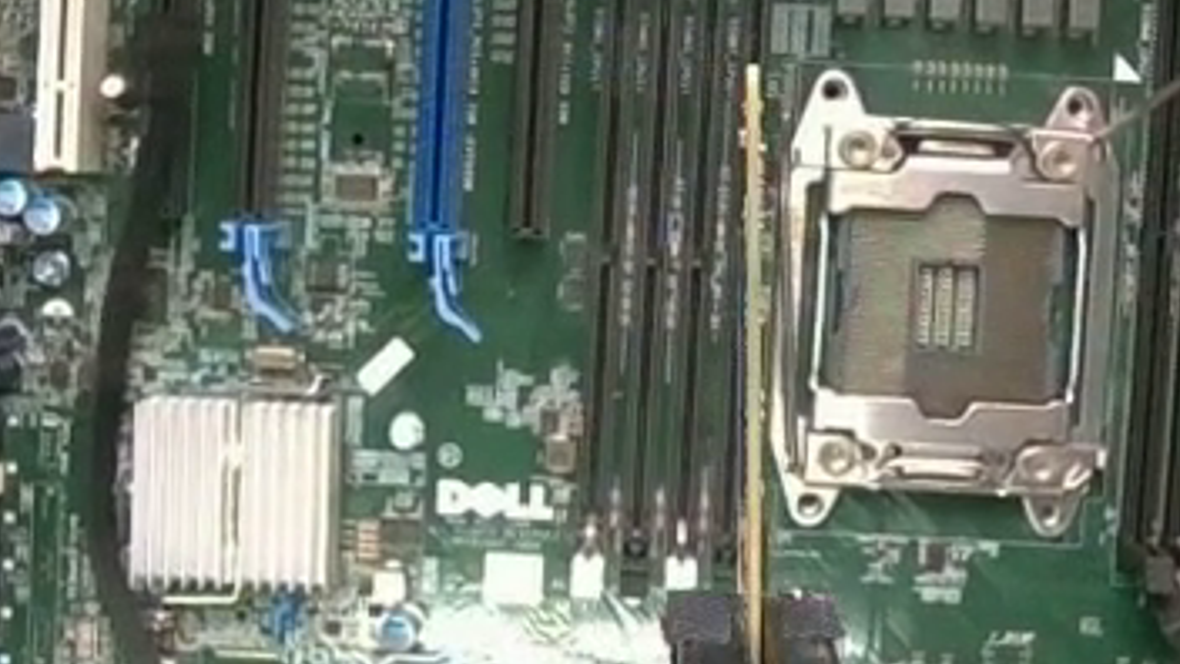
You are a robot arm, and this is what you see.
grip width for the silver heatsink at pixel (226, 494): 4.6 cm
